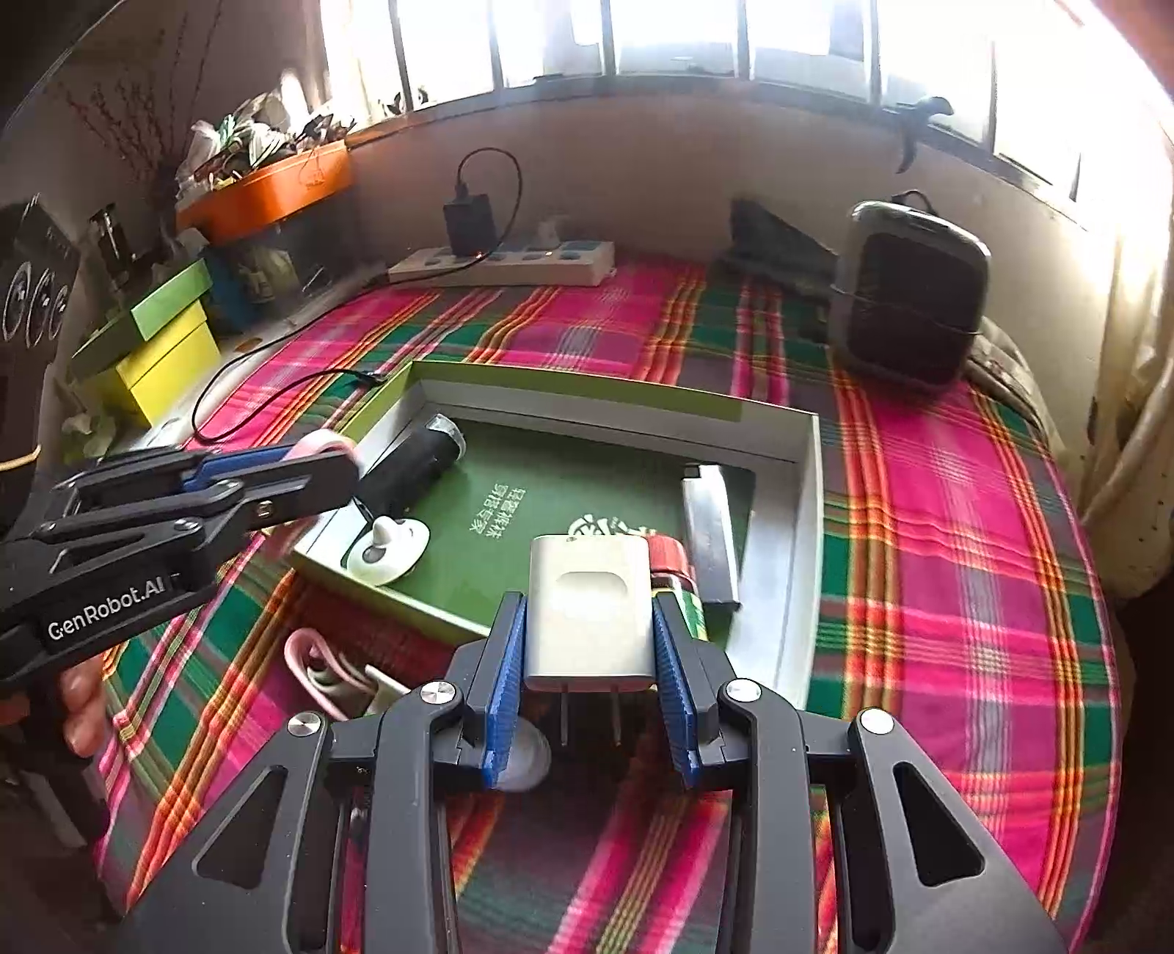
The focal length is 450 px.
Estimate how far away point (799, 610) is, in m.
0.155
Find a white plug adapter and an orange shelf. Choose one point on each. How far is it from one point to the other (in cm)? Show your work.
White plug adapter: at (590, 613), depth ≈ 11.0 cm
Orange shelf: at (271, 191), depth ≈ 35.1 cm
Difference in the image plane ≈ 54.2 cm
Depth difference = 35.1 - 11.0 = 24.1 cm
Straight-line distance = √(difference in the image plane² + depth difference²) = √(54.2² + 24.1²) = 59.3 cm
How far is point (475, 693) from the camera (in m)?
0.079
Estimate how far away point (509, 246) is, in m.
0.446
